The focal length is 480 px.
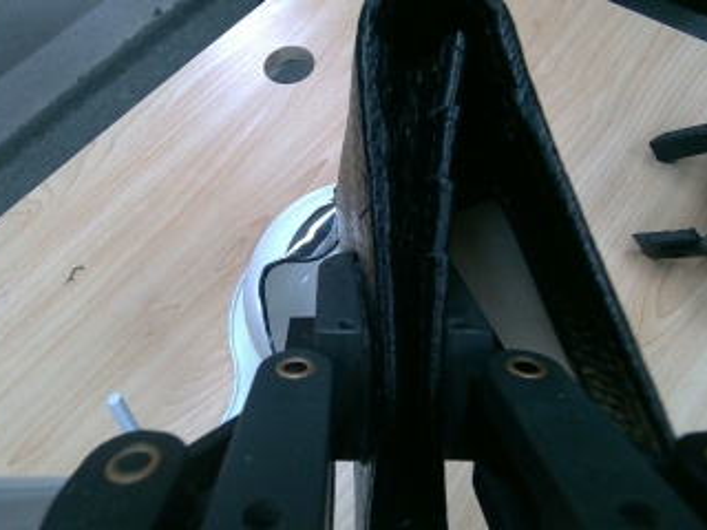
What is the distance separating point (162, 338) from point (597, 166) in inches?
14.58

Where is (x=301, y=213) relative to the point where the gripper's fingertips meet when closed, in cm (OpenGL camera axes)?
(-3.3, 3.6, -14.5)

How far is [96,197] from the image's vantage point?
15.90 inches

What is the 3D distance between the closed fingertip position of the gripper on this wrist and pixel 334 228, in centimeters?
14.3

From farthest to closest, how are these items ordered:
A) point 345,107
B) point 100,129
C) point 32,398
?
1. point 100,129
2. point 345,107
3. point 32,398

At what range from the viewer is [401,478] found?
0.081m

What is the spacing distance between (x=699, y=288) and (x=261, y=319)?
31.4 centimetres

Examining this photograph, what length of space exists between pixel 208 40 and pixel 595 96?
113.6 cm

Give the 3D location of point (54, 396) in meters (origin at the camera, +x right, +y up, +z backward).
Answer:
(-0.217, -0.095, -0.336)

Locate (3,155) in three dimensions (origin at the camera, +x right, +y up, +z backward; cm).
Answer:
(-86.6, 27.1, -114.3)

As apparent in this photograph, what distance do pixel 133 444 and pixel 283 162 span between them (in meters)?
0.370

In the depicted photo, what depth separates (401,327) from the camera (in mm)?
82

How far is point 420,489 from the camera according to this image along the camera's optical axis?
8.0cm

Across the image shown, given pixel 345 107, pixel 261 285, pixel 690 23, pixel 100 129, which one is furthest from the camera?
pixel 690 23

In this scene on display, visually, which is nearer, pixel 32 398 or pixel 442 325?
pixel 442 325

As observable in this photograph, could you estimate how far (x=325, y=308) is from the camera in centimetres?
8.8

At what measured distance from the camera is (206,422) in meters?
0.326

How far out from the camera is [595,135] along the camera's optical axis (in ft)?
1.344

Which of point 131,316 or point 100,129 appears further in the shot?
point 100,129

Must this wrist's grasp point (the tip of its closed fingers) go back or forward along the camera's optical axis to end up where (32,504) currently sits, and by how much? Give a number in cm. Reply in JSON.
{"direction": "forward", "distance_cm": 1.8}

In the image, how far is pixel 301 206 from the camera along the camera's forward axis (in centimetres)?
26.4

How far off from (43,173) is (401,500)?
1319 millimetres

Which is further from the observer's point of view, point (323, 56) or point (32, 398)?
point (323, 56)

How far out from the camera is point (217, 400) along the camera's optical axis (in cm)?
33.2

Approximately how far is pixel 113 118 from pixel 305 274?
116.2 cm

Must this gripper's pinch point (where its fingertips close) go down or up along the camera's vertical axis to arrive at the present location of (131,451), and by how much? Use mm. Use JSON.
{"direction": "down", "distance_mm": 16}

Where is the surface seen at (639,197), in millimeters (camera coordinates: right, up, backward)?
(225, 53, -384)
